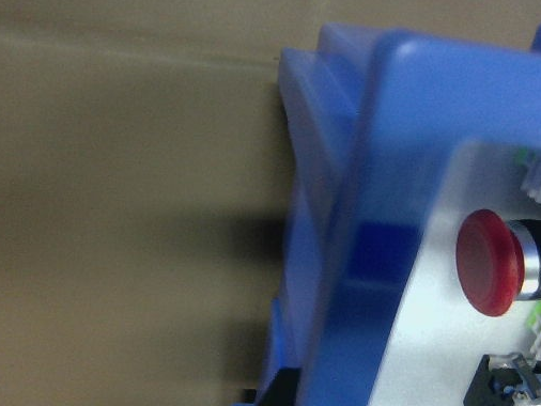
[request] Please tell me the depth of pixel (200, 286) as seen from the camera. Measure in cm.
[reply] ~25.7cm.
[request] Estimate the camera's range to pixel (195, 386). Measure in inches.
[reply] ~11.1in.
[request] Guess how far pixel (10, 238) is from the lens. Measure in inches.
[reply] ~9.4in.
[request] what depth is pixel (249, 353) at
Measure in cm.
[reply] ~27.7cm.
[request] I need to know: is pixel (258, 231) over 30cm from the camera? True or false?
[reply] False.
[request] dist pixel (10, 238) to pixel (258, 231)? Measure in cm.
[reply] ~12.1cm.
